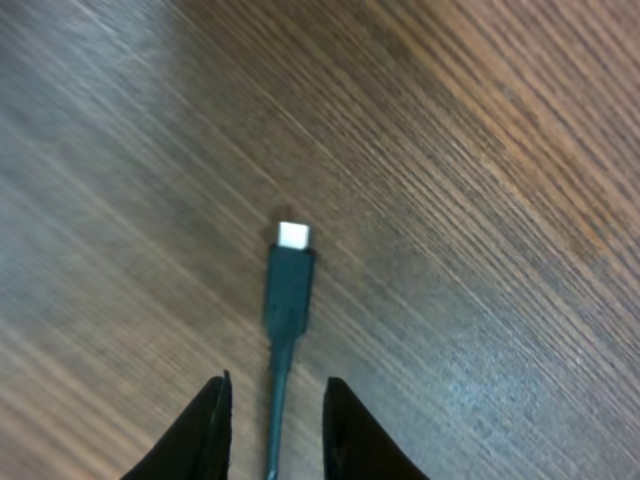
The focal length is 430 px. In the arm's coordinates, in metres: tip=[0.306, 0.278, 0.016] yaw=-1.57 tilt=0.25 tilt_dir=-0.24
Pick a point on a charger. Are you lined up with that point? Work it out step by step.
Charger: pixel (288, 287)
Where the gripper would land: (271, 346)
Offset right in the image ≈ 0.005 m
Offset up in the image ≈ 0.017 m
Image right, in the arm's axes = (cos(yaw), sin(yaw)) = (cos(-1.57), sin(-1.57)) = (0.001, -1.000)
Image up, in the arm's axes = (-sin(yaw), cos(yaw)) = (1.000, 0.001)
Move = offset right · image right + offset up · image up = 0.005 · (0.001, -1.000) + 0.017 · (1.000, 0.001) = (0.017, -0.005) m
New position = tip + move = (0.306, 0.278) + (0.017, -0.005) = (0.323, 0.273) m
Length of the move = √(0.017² + (-0.005)²) = 0.018 m
Lined up (within 0.02 m)? 0.018 < 0.02, so yes
